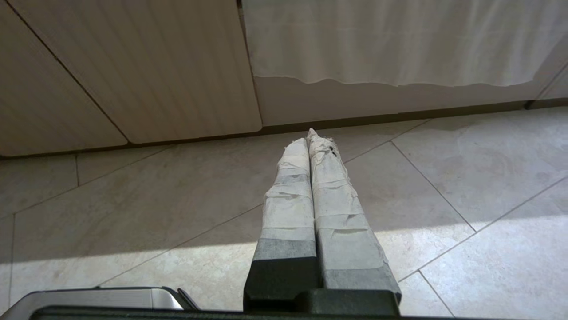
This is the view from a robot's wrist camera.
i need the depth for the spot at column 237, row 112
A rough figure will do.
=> Around 82 cm
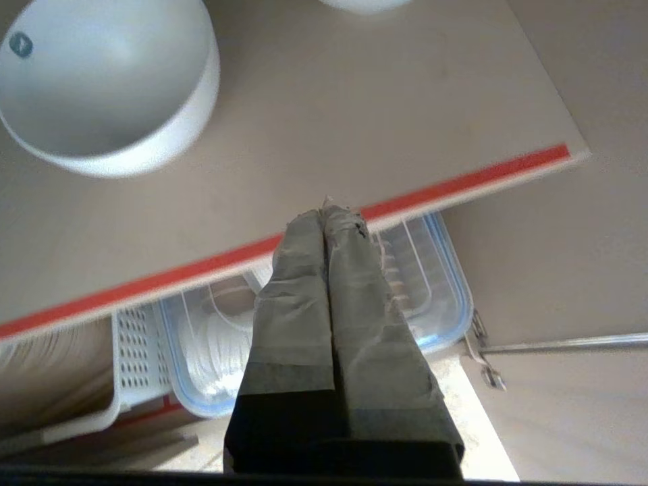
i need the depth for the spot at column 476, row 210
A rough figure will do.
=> Around 41 cm
